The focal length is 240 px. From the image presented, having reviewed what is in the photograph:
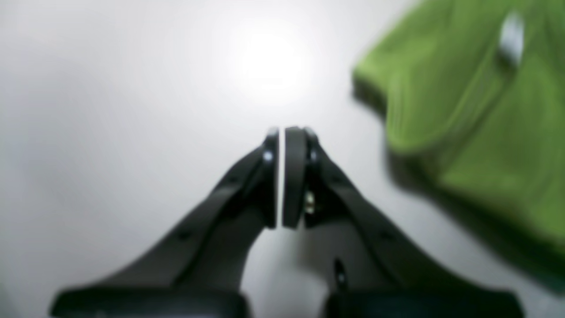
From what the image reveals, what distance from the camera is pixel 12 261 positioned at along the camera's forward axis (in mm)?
200

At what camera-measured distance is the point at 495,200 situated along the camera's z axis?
151 millimetres

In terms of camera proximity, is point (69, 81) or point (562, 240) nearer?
point (562, 240)

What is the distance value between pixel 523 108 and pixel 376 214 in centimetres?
16.4

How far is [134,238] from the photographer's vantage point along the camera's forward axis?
0.188m

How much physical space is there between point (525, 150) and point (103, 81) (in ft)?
1.055

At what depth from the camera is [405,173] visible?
171 mm

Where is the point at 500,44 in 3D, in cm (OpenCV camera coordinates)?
(14.2, -7.8, 15.7)

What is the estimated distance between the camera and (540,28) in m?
0.164

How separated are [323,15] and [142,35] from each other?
0.504 ft

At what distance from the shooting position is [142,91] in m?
0.199

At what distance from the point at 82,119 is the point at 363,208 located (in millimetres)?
242

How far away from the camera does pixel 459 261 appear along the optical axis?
0.538ft

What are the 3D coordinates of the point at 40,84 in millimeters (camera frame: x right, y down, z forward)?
(-222, -70, 211)

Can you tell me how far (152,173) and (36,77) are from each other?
0.148 metres

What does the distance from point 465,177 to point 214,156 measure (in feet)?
0.582

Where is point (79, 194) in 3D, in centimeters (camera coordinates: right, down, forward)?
(-17.3, 2.8, 19.7)

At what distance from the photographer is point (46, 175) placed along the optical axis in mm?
202

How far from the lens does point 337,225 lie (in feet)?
0.261

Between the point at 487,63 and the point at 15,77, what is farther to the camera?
the point at 15,77
